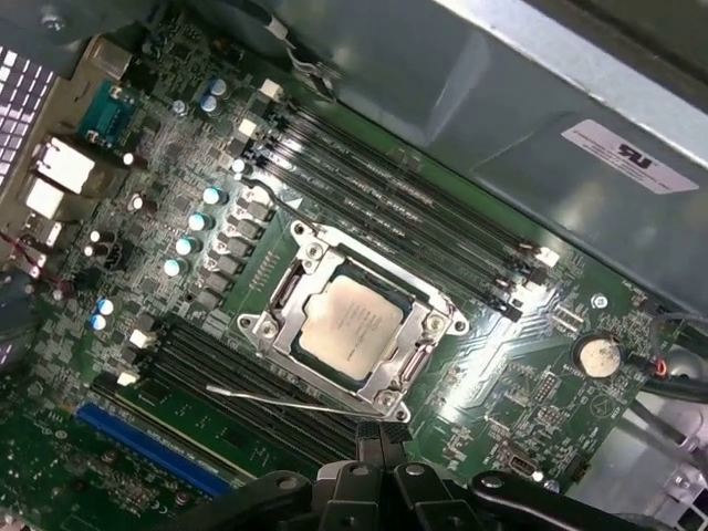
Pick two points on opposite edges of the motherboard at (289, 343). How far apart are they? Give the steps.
Actual size ≈ 21.1 cm
Edges: (183, 509), (415, 149)
Size in pixels = sqrt((415 - 183)^2 + (509 - 149)^2) = 428 px
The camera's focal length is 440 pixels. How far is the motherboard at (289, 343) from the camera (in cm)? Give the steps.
Depth = focal length * actual size / size in pixels = 440 * 21.1 / 428 = 21.7 cm
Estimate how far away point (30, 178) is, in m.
0.20
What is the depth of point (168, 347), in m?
0.23
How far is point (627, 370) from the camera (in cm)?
22.2
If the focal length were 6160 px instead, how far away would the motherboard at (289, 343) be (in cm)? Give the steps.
Depth = focal length * actual size / size in pixels = 6160 * 21.1 / 428 = 303.7 cm
